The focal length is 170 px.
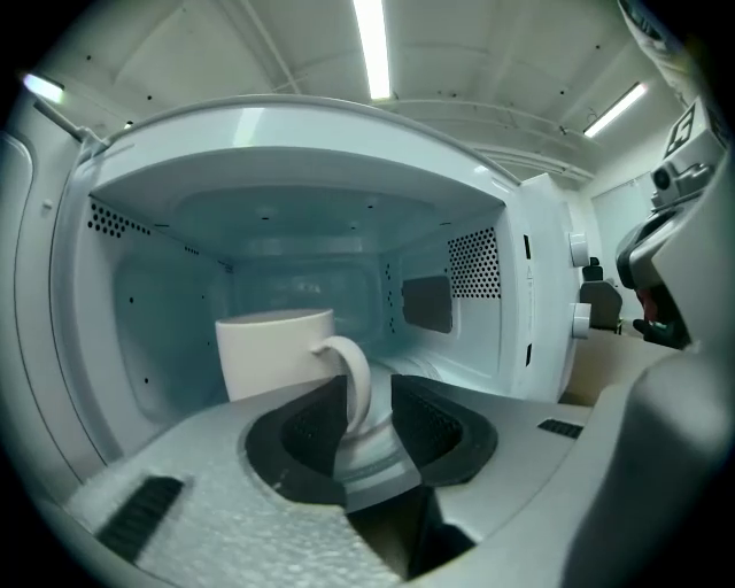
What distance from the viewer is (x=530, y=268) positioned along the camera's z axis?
128mm

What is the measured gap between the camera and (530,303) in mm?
128
